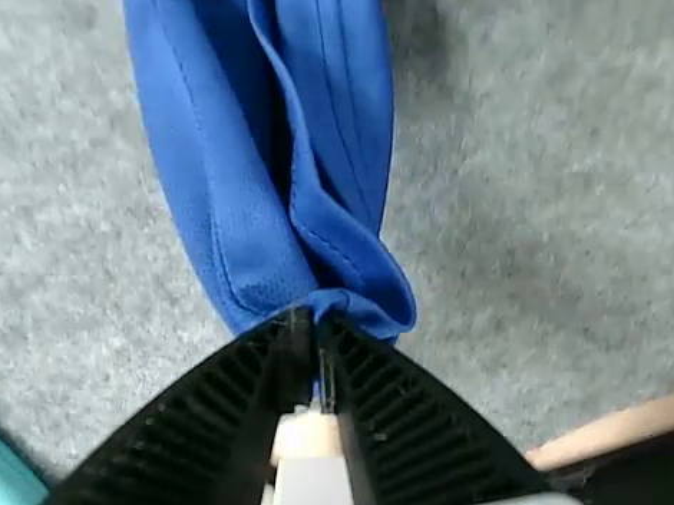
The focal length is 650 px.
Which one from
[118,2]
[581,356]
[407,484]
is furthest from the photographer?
[581,356]

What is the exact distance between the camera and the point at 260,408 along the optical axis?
0.109 m

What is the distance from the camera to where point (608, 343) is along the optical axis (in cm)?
24.5

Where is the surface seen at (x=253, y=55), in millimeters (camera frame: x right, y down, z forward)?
(-22, -52, 172)

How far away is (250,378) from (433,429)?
1.27 inches

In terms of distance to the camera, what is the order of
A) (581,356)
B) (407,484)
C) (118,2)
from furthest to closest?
(581,356)
(118,2)
(407,484)

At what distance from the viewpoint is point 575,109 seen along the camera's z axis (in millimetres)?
216

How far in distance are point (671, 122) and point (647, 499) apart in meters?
0.139

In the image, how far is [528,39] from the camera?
0.684ft

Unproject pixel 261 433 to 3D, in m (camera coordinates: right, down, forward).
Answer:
(-0.013, 0.030, 0.111)

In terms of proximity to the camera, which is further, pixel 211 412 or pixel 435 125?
pixel 435 125

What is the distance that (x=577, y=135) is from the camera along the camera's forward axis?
218 millimetres

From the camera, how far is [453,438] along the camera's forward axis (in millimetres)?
96

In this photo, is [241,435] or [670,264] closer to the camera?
[241,435]

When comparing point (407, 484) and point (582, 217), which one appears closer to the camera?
point (407, 484)

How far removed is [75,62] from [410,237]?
12.7 centimetres

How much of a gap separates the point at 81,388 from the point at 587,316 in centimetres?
19.2

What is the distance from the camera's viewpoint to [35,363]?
0.251m

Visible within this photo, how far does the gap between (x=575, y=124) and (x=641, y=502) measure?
143 mm

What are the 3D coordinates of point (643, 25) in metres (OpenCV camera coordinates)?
(0.098, -0.073, 0.206)

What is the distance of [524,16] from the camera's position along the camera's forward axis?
0.677 feet

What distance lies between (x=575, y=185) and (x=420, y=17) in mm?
78

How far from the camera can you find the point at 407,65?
0.694 feet
